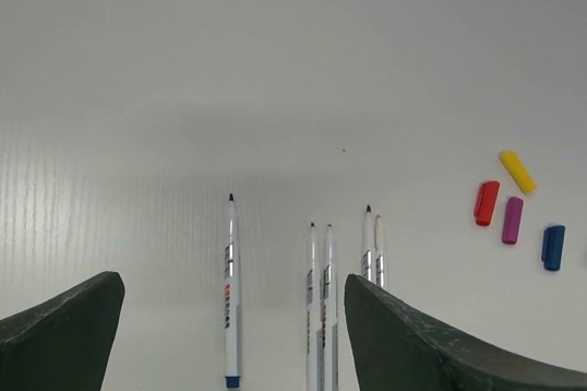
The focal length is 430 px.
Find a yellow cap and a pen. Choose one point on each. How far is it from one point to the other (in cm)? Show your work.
Yellow cap: at (510, 161), depth ≈ 38.0 cm
Pen: at (231, 308), depth ≈ 29.0 cm
Offset across the image ≈ 27.2 cm
Depth offset = 38.0 − 29.0 = 9.0 cm
Total distance = √(offset across the image² + depth offset²) = √(27.2² + 9.0²) = 28.7 cm
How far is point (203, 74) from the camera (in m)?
0.339
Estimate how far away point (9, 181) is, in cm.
28.4
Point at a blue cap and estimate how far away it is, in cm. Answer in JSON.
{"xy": [553, 235], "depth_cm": 36.9}
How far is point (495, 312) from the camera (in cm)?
34.2
